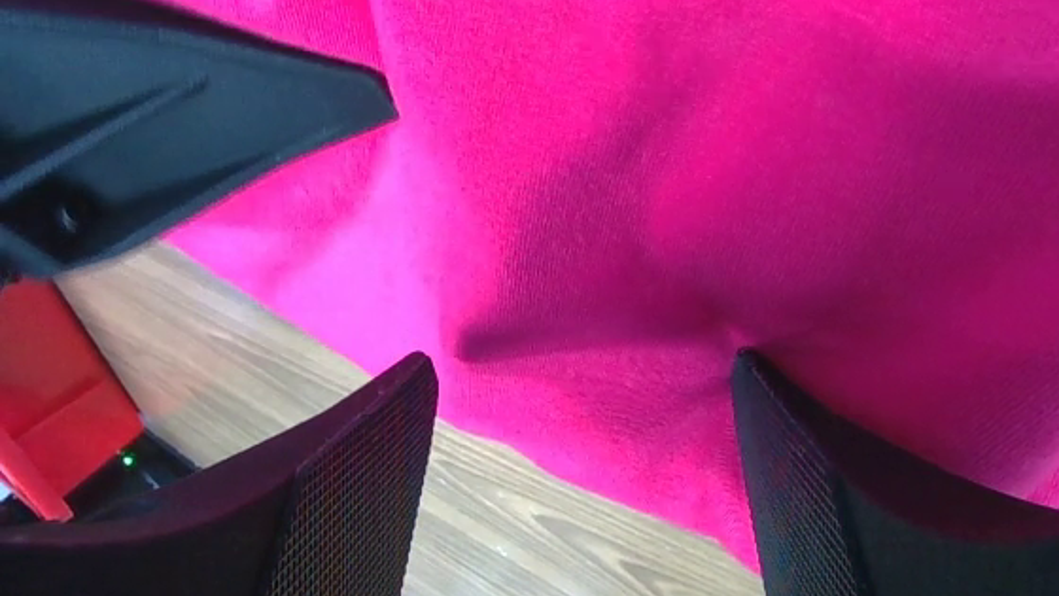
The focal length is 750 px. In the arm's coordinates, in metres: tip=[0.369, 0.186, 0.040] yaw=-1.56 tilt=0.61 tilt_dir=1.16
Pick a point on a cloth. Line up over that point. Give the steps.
Cloth: at (834, 91)
Going straight down, the gripper lands at: (595, 349)
Offset right in the image: about 0.038 m
Offset up in the image: about 0.063 m
Image right, in the arm's axes = (cos(yaw), sin(yaw)) = (cos(-1.56), sin(-1.56)) = (0.011, -1.000)
Image up, in the arm's axes = (-sin(yaw), cos(yaw)) = (1.000, 0.011)
Move = offset right * image right + offset up * image up = 0.038 * (0.011, -1.000) + 0.063 * (1.000, 0.011) = (0.063, -0.037) m
New position = tip + move = (0.369, 0.186) + (0.063, -0.037) = (0.432, 0.149) m
Distance to move = sqrt(0.063^2 + (-0.037)^2) = 0.073 m
Lined up to begin with (within 0.02 m)? 0.073 >= 0.02, so no
